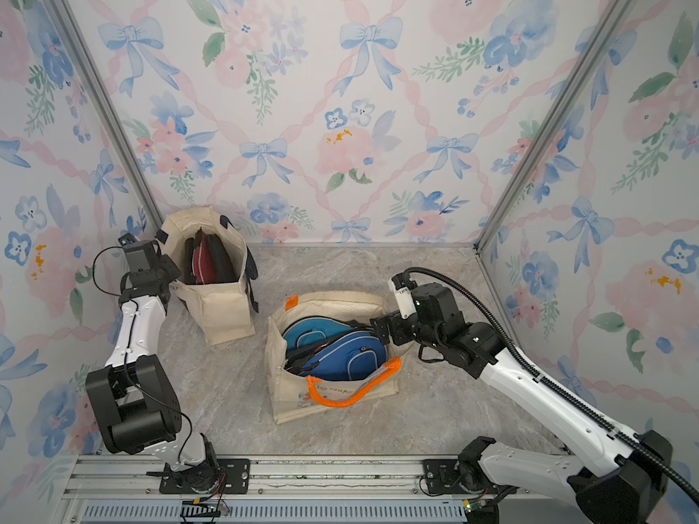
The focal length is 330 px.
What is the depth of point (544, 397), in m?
0.46
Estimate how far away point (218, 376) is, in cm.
91.3
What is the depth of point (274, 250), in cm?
123.8
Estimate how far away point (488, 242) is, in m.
1.22
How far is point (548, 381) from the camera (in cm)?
46.6
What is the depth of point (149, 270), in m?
0.66
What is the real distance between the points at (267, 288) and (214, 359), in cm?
29.1
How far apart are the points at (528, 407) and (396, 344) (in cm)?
25.3
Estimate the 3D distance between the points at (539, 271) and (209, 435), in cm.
103.3
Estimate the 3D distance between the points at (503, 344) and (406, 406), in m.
0.42
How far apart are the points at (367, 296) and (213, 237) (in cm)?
52.4
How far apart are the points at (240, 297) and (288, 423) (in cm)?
34.6
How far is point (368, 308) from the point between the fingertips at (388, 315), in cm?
5.7
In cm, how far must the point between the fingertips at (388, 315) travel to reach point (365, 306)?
6.4
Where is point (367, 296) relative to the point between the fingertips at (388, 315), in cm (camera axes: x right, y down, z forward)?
-4.7, -4.5, 2.7
